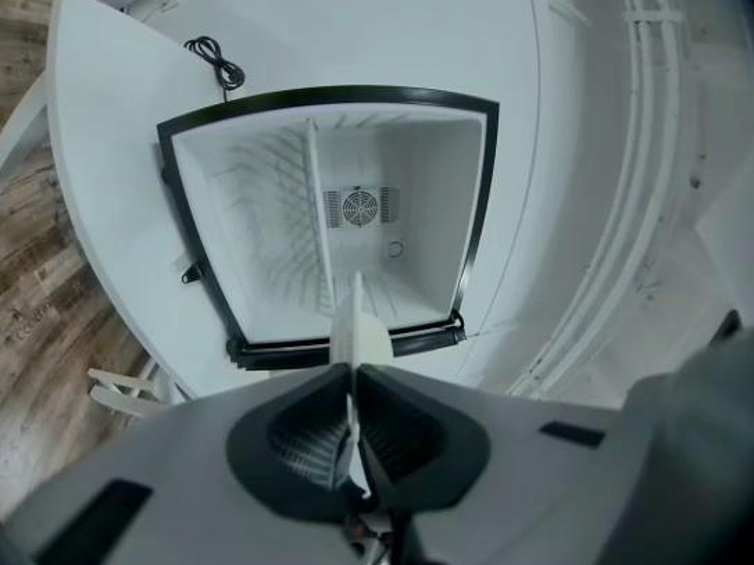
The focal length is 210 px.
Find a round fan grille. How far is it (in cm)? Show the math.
Pixel: (360, 206)
Edge pixels: (347, 196), (371, 219)
Span in the image = √((371 - 347)² + (219 - 196)²) = 33 px
True span ≈ 7.8 cm
Distance = focal length × true span / span in the image = 210 × 7.8 / 33 = 49.6 cm
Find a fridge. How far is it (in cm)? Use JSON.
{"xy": [272, 214], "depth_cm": 45.7}
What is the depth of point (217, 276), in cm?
29.4
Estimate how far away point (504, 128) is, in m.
0.797
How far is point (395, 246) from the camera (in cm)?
54.5
